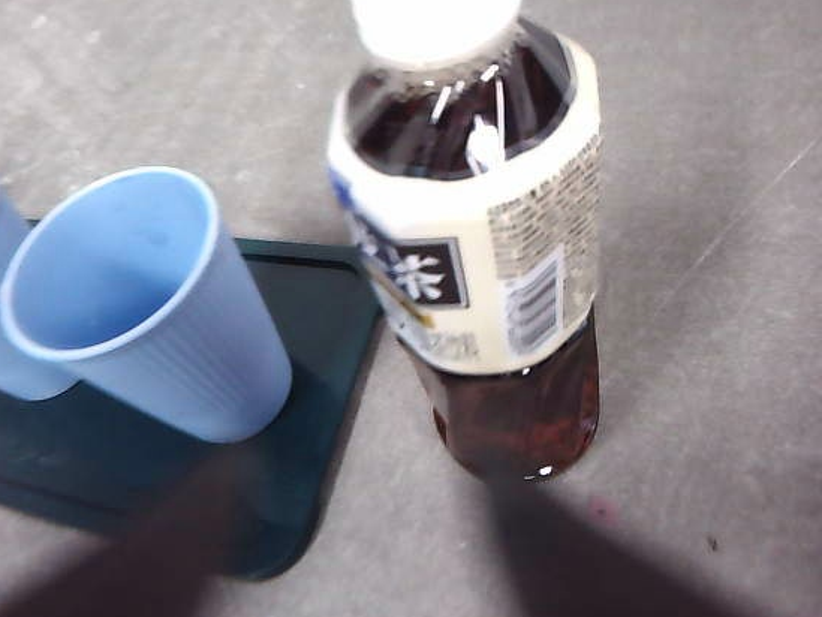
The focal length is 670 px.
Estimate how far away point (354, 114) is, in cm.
14.1
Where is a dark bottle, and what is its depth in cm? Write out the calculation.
Pixel: (485, 246)
Edge pixels: (342, 206), (598, 206)
Apparent size = 598 - 342 = 256 px
Actual size ≈ 5.9 cm
Depth = focal length * actual size / apparent size = 670 * 5.9 / 256 = 15.4 cm
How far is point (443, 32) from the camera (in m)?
0.127
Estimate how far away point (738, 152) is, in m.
0.321
